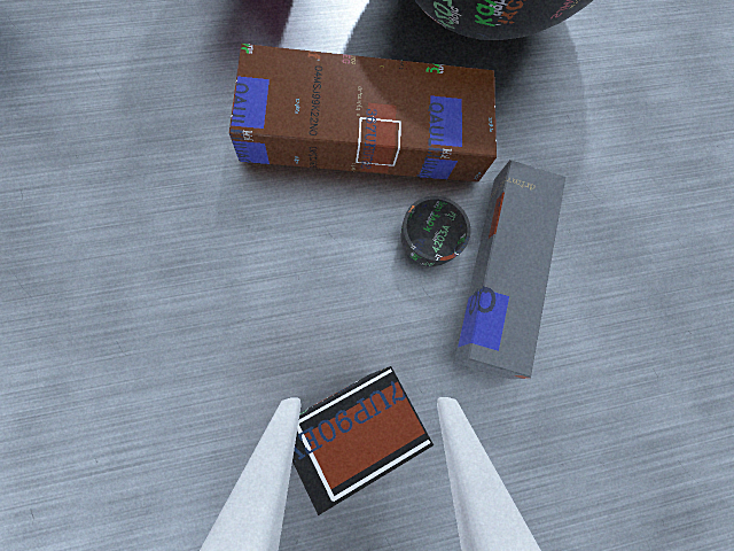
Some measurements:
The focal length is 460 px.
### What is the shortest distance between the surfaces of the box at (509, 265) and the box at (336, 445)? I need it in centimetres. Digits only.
4.2

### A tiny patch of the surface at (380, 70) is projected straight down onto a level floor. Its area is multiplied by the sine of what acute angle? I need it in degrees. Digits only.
90

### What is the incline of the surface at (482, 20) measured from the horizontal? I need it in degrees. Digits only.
72

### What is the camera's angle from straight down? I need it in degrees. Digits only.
15

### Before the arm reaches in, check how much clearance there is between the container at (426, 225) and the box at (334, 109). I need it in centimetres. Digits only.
1.8

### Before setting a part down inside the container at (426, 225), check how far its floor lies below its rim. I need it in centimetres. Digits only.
1.3

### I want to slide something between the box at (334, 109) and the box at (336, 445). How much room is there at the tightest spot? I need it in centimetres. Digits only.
11.3

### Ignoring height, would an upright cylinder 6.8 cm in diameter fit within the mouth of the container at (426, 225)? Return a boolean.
False

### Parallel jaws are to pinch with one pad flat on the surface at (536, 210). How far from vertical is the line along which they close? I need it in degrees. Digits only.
0

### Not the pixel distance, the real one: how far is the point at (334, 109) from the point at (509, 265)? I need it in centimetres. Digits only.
12.0

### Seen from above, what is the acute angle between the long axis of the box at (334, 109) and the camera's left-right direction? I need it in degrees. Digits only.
3

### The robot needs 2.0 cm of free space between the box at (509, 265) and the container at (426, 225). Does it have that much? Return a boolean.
False

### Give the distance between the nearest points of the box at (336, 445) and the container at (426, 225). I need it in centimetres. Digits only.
6.5

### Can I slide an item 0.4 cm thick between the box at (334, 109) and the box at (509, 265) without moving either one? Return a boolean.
True

